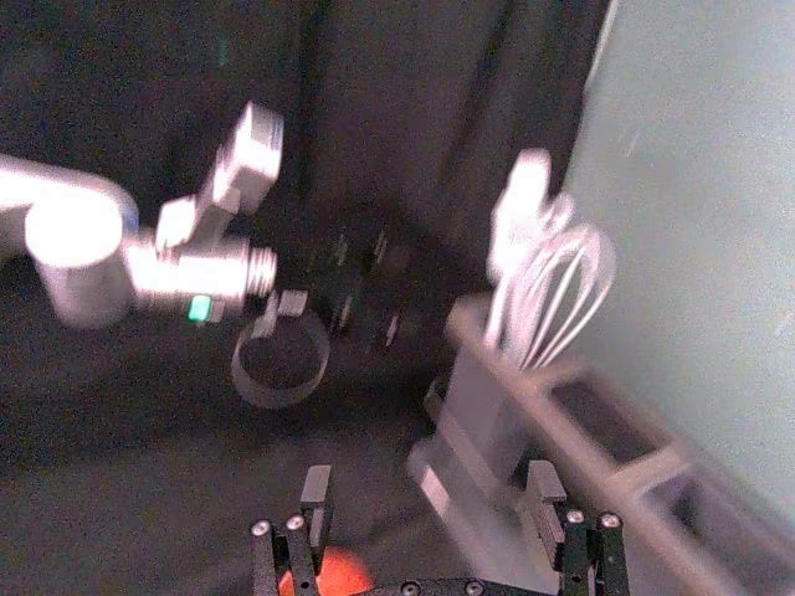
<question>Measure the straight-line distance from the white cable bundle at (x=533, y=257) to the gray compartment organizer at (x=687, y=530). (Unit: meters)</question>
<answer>0.169 m</answer>
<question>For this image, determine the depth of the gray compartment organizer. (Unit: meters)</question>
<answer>0.257 m</answer>
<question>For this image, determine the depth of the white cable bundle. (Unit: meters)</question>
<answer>0.294 m</answer>
